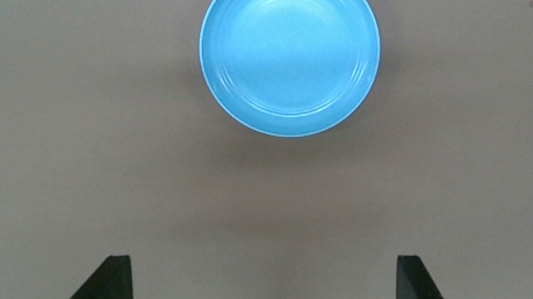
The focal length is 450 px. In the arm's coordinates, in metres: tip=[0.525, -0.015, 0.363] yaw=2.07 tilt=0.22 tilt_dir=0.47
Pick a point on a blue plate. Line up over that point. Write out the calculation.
Blue plate: pixel (288, 35)
Going straight down, the gripper lands at: (286, 54)
Error right in the image ≈ 0.003 m
Error up in the image ≈ 0.022 m
Image right, in the arm's axes = (cos(yaw), sin(yaw)) = (cos(2.07), sin(2.07)) = (-0.479, 0.878)
Image up, in the arm's axes = (-sin(yaw), cos(yaw)) = (-0.878, -0.479)
Move = error right * image right + error up * image up = 0.003 * (-0.479, 0.878) + 0.022 * (-0.878, -0.479) = (-0.021, -0.008) m
New position = tip + move = (0.525, -0.015) + (-0.021, -0.008) = (0.504, -0.023) m
Distance to move = sqrt((-0.021)^2 + (-0.008)^2) = 0.022 m
Lined up before moving (within 0.02 m)? 0.022 >= 0.02, so no
